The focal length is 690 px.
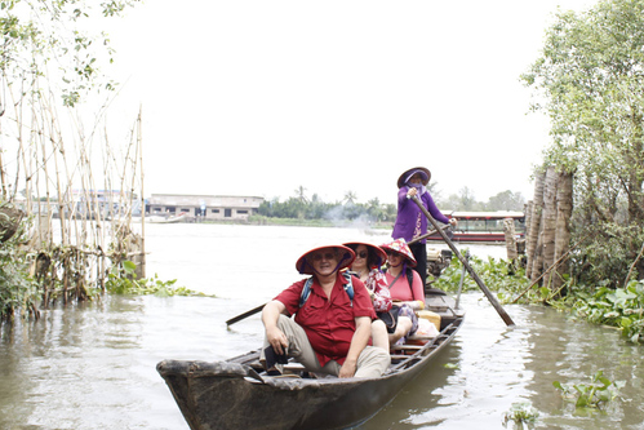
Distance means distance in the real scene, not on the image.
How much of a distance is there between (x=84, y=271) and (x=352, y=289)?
21.2 ft

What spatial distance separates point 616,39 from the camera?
14418 millimetres

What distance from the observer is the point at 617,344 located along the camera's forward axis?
7.79m

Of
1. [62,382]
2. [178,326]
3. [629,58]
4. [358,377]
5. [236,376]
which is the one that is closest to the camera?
[236,376]

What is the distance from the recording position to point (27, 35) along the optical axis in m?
6.26

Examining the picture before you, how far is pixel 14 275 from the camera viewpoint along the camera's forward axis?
22.5 ft

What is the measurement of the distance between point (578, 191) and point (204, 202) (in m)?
57.5

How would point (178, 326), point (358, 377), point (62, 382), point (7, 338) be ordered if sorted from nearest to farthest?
point (358, 377), point (62, 382), point (7, 338), point (178, 326)

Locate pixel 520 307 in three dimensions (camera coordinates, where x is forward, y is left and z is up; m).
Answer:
(10.93, -3.14, -1.47)

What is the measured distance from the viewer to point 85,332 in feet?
26.3

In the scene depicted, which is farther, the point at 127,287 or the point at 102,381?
the point at 127,287

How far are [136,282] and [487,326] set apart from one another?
19.1 feet

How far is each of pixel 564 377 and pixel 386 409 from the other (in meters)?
2.01

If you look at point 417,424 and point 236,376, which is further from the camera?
point 417,424

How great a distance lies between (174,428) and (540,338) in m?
5.05

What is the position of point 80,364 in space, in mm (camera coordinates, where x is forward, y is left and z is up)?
(6398, 2176, -1350)

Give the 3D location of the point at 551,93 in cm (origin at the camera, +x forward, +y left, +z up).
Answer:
(1598, -537, 283)

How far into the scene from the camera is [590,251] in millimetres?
10479

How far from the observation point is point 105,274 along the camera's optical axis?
35.7 feet

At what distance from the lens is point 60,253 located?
9.58 metres

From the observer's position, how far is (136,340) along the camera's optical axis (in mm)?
7735

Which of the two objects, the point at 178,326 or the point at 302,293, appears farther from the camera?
the point at 178,326

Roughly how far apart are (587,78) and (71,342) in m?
12.4
